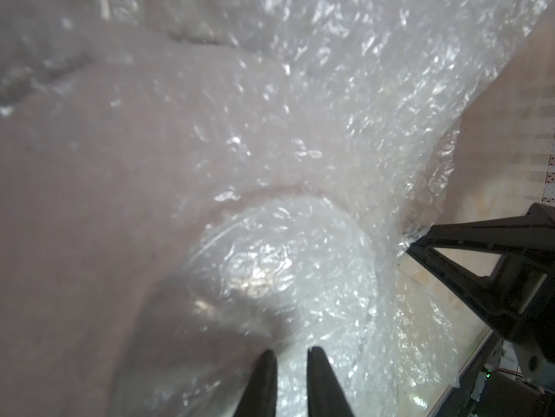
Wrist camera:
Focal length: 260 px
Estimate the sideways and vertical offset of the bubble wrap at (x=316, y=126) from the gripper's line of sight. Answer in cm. right by 1.0 centimeters, up by 7.2 centimeters
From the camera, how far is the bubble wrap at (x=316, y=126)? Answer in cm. 9.6 centimeters
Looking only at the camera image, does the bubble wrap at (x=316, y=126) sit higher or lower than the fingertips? higher
